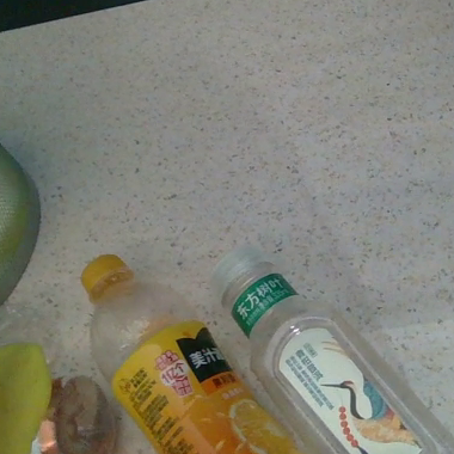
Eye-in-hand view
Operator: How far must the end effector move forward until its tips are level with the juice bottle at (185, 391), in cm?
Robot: 10cm.
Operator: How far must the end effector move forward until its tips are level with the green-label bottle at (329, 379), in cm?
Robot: 10cm.
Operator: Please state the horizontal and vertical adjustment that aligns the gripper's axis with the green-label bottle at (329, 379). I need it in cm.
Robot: Right by 3cm / down by 11cm.
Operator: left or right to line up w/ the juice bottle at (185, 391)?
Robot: Left.
